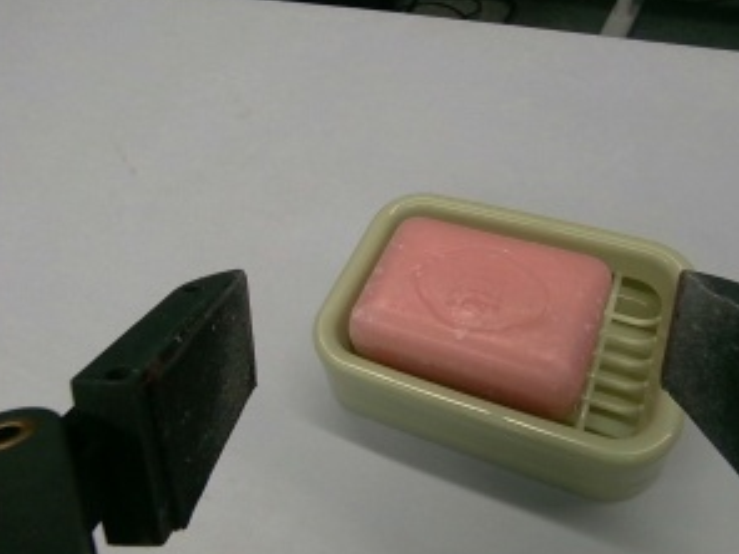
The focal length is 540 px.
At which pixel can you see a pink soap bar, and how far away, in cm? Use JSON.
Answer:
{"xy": [483, 310], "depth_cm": 16.7}

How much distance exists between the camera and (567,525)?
0.167m

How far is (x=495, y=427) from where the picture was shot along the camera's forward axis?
162 millimetres

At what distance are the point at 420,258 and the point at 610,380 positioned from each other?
76mm

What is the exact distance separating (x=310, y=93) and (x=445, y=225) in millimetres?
179

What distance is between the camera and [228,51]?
0.376m

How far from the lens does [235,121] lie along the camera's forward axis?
0.328 metres

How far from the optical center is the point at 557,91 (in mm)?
292

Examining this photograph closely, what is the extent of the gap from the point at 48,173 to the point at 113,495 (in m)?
0.316

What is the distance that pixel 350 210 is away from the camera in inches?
10.52

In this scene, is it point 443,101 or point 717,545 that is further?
point 443,101

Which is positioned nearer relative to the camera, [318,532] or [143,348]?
[143,348]

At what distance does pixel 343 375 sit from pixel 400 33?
0.844ft

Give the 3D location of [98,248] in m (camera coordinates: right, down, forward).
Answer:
(-0.136, -0.014, 0.285)

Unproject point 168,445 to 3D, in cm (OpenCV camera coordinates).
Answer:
(-2.5, 2.2, 7.1)

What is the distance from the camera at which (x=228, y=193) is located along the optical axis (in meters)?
0.291

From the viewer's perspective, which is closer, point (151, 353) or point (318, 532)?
point (151, 353)

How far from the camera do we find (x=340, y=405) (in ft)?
0.679

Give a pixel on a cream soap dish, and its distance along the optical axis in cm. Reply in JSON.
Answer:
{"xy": [485, 420], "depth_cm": 16.2}
